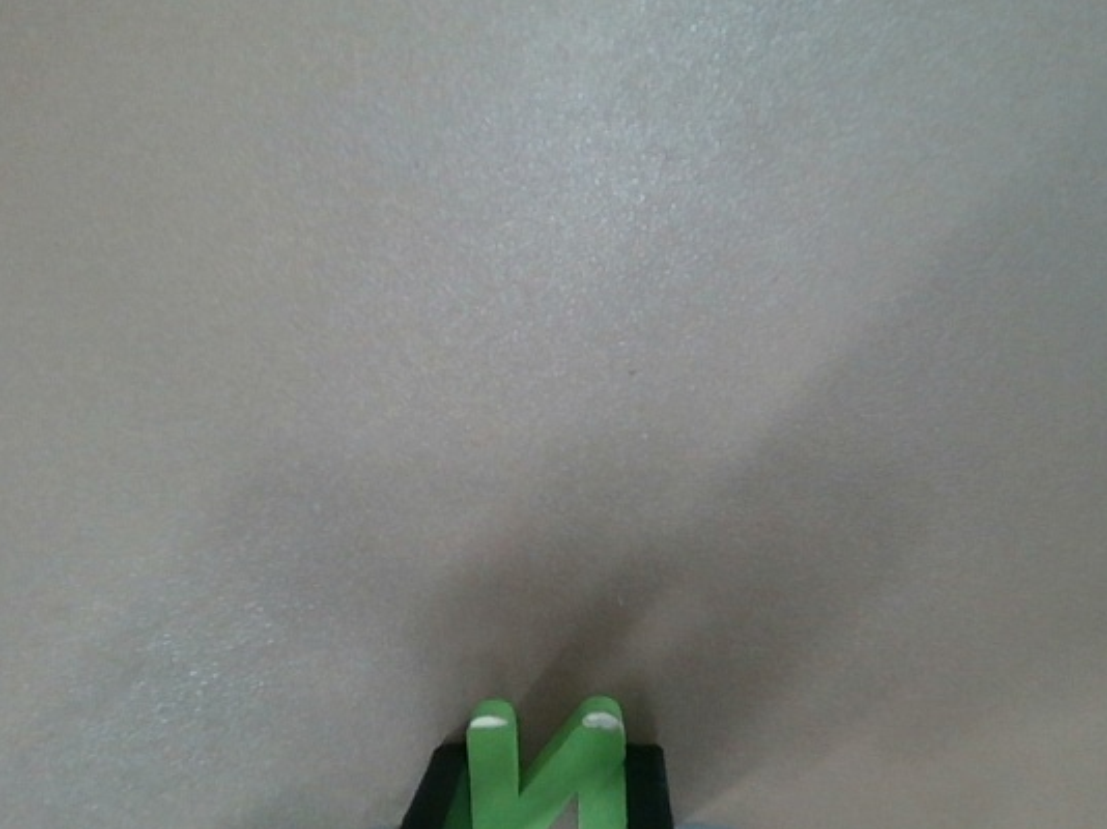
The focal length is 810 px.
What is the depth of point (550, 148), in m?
0.142
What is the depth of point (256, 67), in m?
0.139
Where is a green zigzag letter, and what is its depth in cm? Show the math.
Pixel: (515, 805)
Edge pixels: (471, 788), (622, 782)
Apparent size = sqrt((622 - 471)^2 + (788 - 782)^2) = 151 px
Real size ≈ 2.8 cm
Distance = focal length * real size / apparent size = 810 * 2.8 / 151 = 15.0 cm
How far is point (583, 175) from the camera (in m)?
0.143
